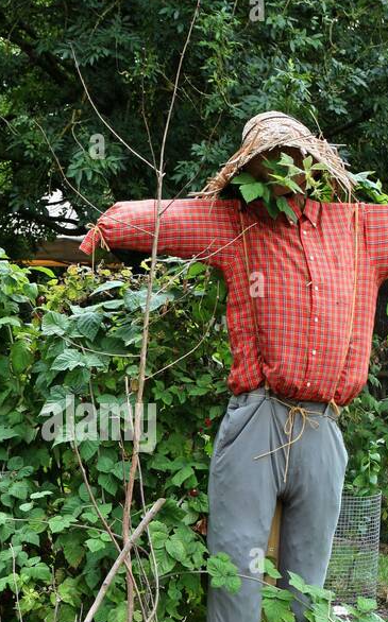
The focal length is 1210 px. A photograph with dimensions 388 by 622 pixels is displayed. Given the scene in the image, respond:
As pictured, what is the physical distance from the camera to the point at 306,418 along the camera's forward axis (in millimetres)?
4093

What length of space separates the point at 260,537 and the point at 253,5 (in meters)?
5.88

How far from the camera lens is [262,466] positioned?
13.3ft

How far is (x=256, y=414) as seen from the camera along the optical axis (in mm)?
4050

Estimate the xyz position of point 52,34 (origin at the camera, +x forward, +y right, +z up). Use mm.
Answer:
(9616, -1097, 2110)

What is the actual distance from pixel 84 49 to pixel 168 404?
5531mm

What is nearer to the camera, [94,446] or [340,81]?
[94,446]

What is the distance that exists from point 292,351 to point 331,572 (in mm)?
3124

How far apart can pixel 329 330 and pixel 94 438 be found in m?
0.89

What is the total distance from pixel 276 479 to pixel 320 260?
2.43ft

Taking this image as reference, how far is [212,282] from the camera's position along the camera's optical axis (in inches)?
171

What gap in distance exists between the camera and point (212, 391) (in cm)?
435

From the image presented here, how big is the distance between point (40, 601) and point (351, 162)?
6542 mm

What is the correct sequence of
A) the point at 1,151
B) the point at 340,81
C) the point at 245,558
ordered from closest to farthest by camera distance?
the point at 245,558
the point at 340,81
the point at 1,151

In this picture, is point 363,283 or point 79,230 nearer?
point 363,283

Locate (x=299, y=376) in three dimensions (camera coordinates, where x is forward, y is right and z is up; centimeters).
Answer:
(402, 35, -22)

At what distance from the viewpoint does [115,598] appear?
13.4 ft

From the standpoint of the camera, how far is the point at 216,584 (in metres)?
3.97

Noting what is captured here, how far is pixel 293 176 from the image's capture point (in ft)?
13.4

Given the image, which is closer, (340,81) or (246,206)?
(246,206)

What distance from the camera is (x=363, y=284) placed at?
4259 millimetres

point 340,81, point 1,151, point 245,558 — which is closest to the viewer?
point 245,558

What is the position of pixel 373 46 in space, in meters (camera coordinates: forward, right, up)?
(9.52, 1.33, 1.95)
